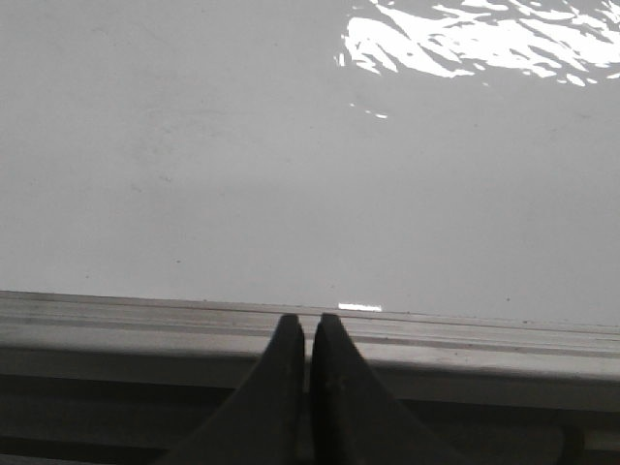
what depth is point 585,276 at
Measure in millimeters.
175 mm.
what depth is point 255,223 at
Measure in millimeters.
182 mm.
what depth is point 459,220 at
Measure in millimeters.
179 mm.
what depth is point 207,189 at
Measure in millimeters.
184 mm.
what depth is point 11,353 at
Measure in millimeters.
167 mm.
